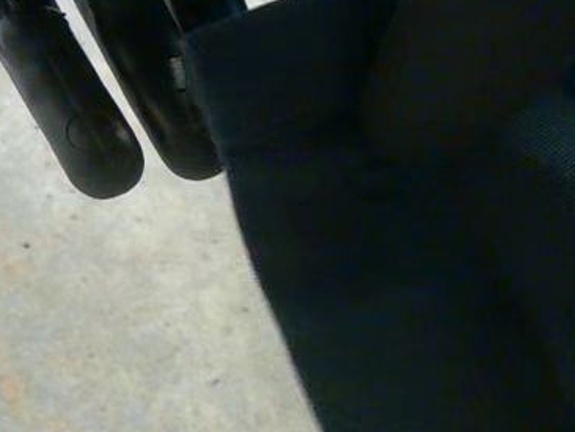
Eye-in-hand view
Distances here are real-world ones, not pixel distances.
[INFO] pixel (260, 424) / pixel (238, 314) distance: 5.1 inches
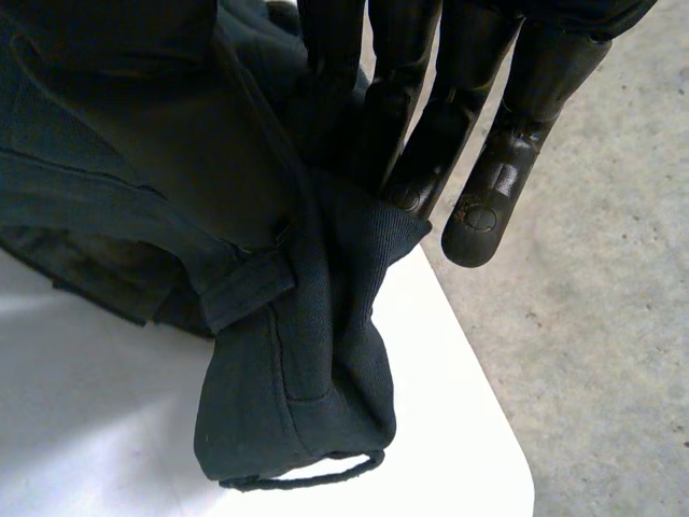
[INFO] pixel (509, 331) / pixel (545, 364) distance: 2.7 inches
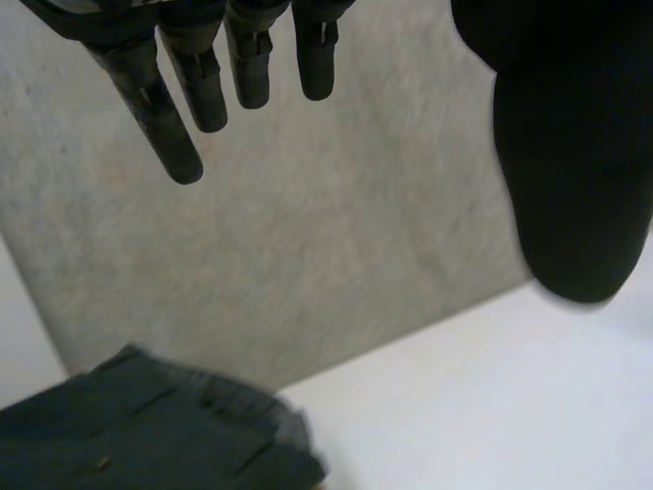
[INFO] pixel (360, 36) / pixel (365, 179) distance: 8.9 inches
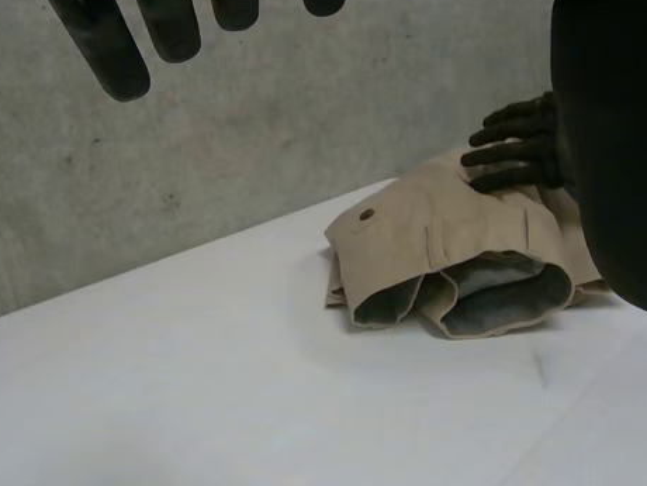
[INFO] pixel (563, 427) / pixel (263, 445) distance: 7.3 inches
